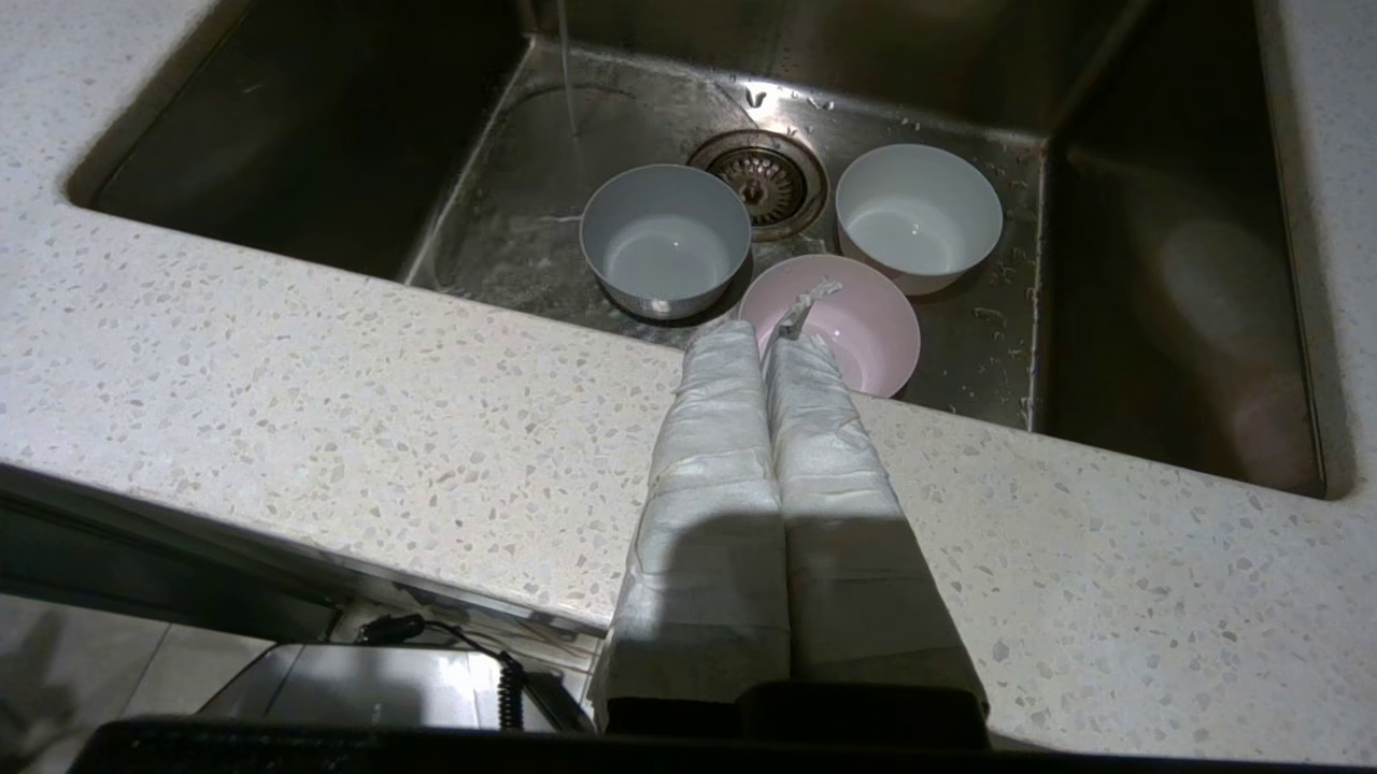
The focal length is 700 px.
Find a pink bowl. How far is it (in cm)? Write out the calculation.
Location: (861, 323)
Edges: (752, 284), (919, 351)
Apparent size = √((919 − 752)² + (351 − 284)²) = 180 px
Actual size ≈ 12.8 cm
Depth = focal length × actual size / apparent size = 700 × 12.8 / 180 = 49.8 cm
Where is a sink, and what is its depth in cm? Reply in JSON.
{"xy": [1172, 270], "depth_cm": 37.6}
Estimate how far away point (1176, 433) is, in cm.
33.8
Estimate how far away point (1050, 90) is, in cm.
55.7
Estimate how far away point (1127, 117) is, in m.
0.47
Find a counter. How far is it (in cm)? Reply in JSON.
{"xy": [323, 366], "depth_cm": 24.5}
